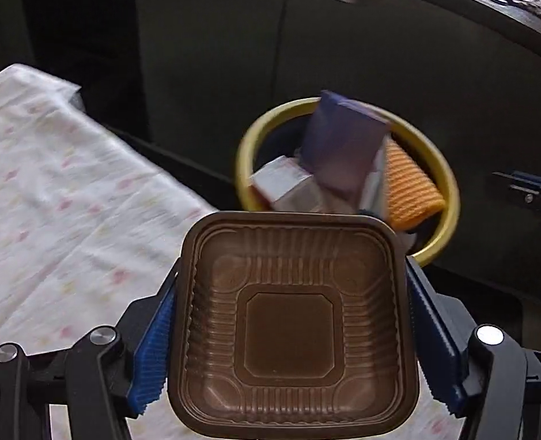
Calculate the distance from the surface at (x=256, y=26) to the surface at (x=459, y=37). It's about 40.9 centimeters.
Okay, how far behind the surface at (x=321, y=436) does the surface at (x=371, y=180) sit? The surface at (x=371, y=180) sits 25.0 centimeters further back.
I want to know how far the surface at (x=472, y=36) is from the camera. Around 48.4 centimeters.
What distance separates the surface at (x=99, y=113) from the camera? The camera is 115.2 centimeters from the surface at (x=99, y=113).
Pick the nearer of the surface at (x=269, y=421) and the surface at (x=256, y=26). The surface at (x=269, y=421) is nearer.
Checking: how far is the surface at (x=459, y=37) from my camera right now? Estimated at 49.8 centimeters.
